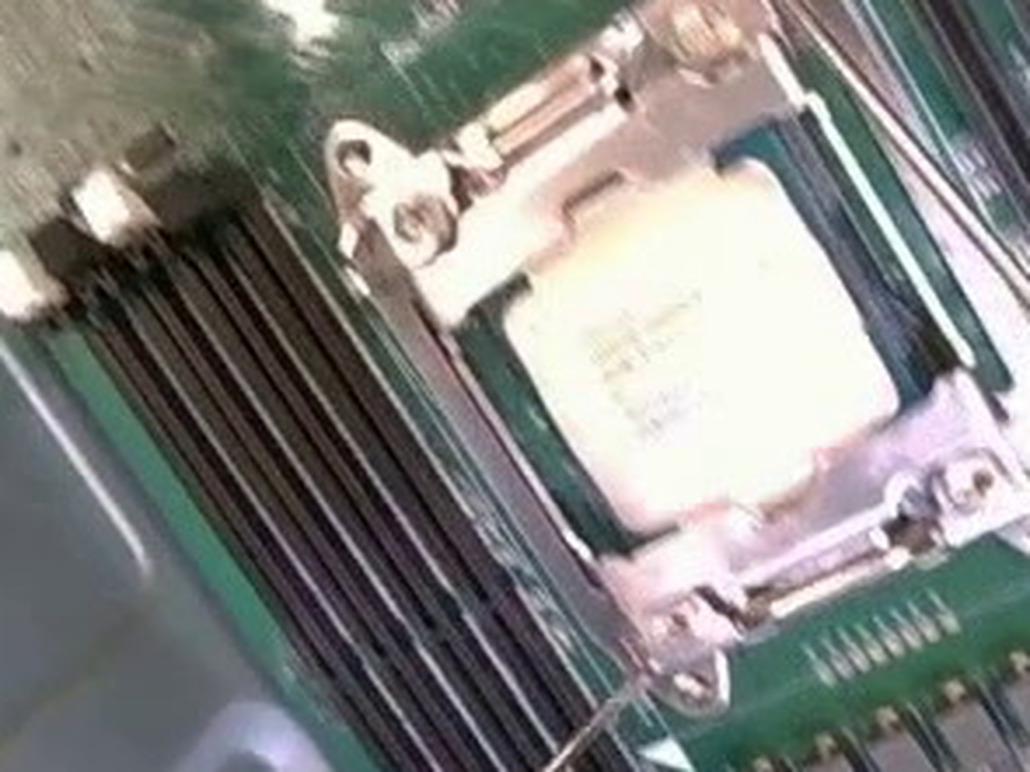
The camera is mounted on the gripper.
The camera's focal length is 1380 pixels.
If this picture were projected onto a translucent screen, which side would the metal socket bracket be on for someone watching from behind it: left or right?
left
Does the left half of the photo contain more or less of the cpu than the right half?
less
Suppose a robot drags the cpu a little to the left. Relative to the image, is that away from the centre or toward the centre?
toward the centre
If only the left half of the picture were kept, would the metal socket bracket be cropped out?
yes
